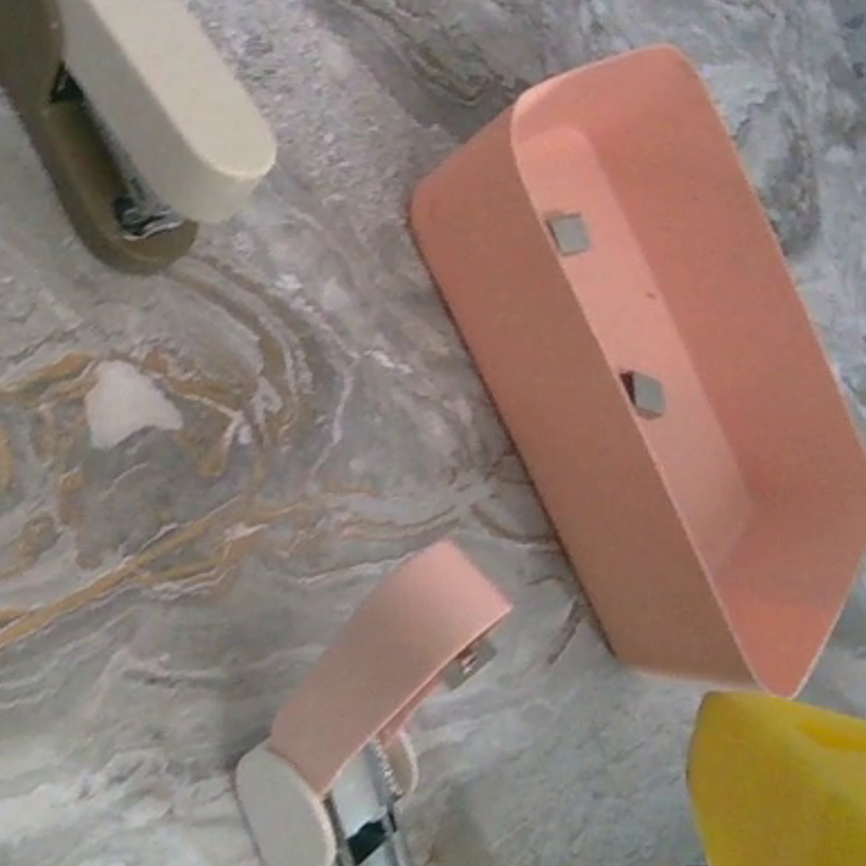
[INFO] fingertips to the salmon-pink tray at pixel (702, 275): 11.1 inches
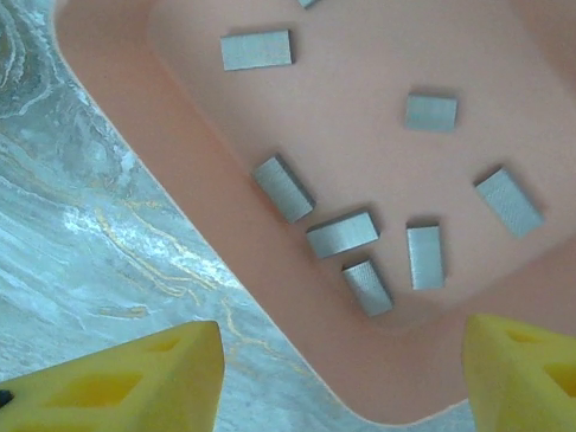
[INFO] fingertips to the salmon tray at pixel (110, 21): 5.1 inches
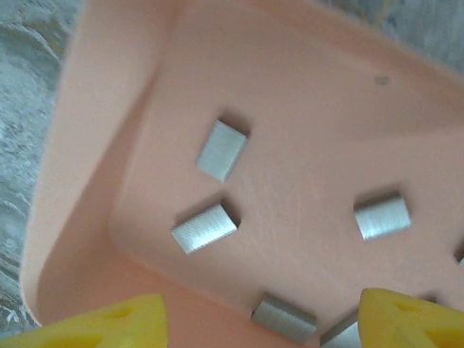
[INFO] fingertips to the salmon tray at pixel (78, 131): 2.9 inches
